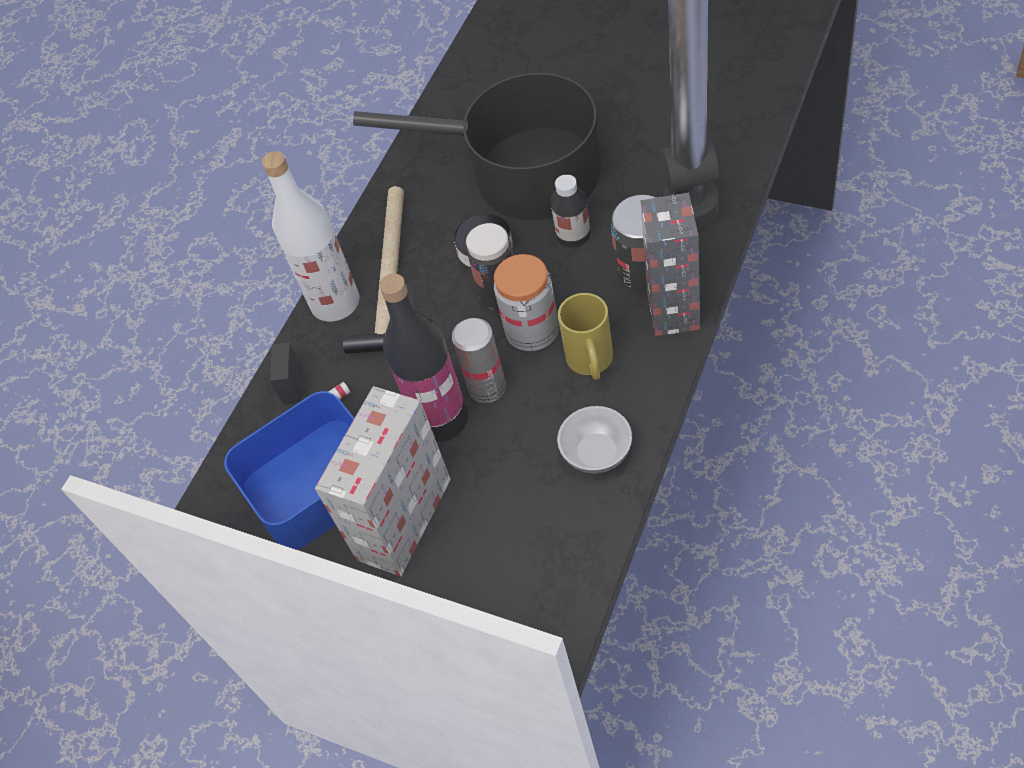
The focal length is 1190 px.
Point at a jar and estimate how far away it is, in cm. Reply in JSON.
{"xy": [526, 302], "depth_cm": 159.1}
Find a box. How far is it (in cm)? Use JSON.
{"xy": [671, 263], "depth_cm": 153.9}
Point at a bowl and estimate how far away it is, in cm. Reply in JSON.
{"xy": [594, 439], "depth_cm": 158.6}
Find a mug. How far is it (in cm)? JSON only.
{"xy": [589, 344], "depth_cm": 157.0}
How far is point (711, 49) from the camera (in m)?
1.970
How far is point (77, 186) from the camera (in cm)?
299.3
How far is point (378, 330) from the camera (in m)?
1.713
